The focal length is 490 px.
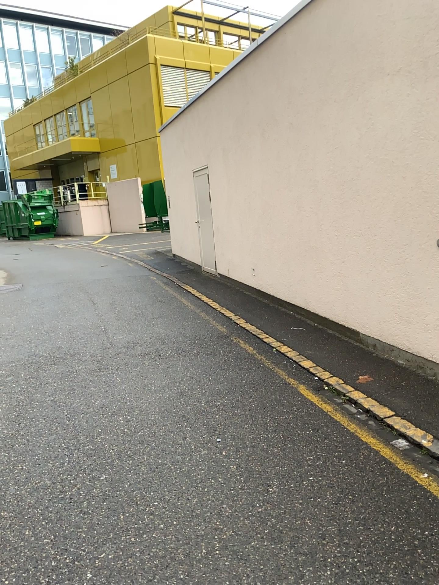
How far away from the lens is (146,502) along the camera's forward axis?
263 centimetres

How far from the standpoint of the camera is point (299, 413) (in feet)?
11.9

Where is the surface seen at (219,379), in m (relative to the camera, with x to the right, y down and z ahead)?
(0.01, 0.84, 4.35)

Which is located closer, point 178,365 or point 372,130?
point 372,130

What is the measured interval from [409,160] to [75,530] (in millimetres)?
3472

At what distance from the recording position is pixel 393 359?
4.43m

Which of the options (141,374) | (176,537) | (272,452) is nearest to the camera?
(176,537)

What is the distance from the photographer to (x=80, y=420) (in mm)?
3668

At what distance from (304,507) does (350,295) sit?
9.22 feet

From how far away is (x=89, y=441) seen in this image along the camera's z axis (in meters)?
3.35

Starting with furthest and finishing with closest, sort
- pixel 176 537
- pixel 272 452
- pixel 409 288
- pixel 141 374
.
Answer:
pixel 141 374 > pixel 409 288 > pixel 272 452 > pixel 176 537

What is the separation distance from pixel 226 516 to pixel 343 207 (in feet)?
10.9

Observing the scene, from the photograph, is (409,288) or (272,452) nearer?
(272,452)

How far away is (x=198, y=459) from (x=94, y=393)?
4.92 feet

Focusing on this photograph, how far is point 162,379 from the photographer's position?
174 inches

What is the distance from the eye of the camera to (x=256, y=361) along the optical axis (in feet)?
15.5

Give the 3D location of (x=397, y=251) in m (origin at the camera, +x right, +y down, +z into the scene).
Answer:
(1.54, -0.30, 4.17)

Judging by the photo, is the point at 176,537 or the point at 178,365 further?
the point at 178,365

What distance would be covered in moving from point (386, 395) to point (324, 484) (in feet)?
4.18

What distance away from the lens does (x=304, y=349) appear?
4965 millimetres

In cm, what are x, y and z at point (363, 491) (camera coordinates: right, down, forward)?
(79, 112, 265)

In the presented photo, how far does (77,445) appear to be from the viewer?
3.29 meters

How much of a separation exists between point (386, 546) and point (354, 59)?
3952mm
